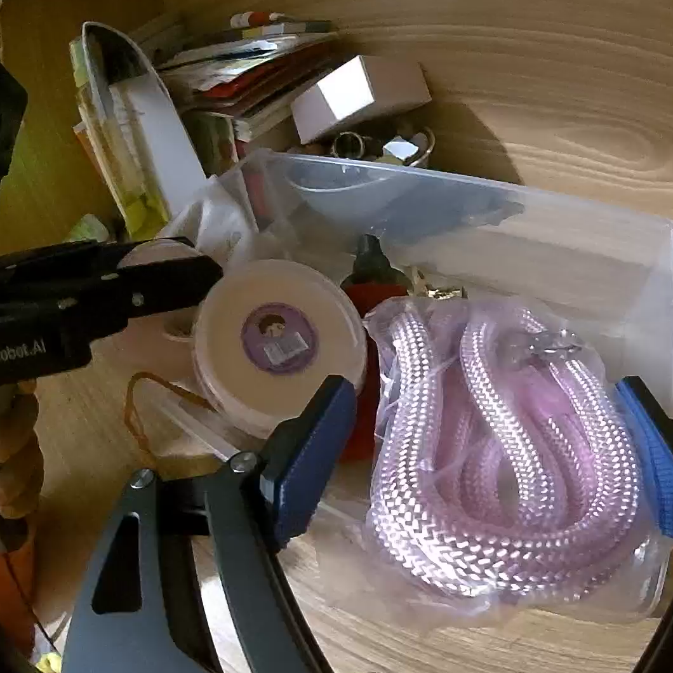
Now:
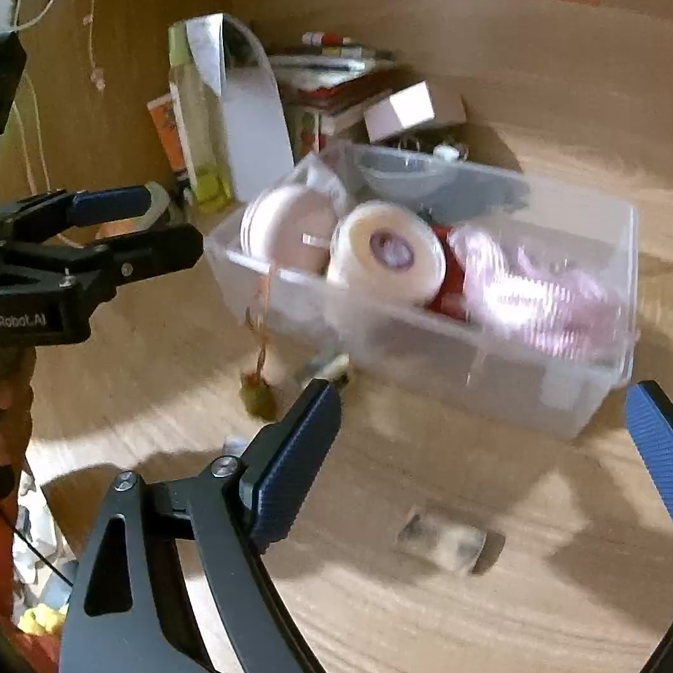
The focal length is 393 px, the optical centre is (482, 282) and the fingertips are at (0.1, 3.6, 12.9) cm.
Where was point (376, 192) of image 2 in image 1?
[316, 210]
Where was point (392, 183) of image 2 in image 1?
[329, 199]
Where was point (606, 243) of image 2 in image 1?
[635, 265]
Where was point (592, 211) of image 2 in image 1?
[611, 230]
